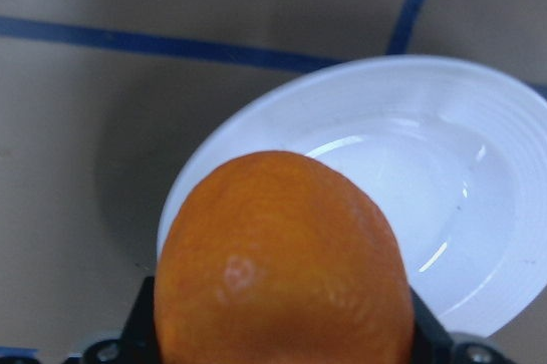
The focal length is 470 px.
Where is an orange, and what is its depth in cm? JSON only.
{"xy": [282, 286], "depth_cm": 11.0}
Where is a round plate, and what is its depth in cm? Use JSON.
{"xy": [443, 138], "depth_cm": 23.9}
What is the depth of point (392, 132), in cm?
23.7
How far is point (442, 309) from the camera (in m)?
0.299
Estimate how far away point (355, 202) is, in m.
0.128
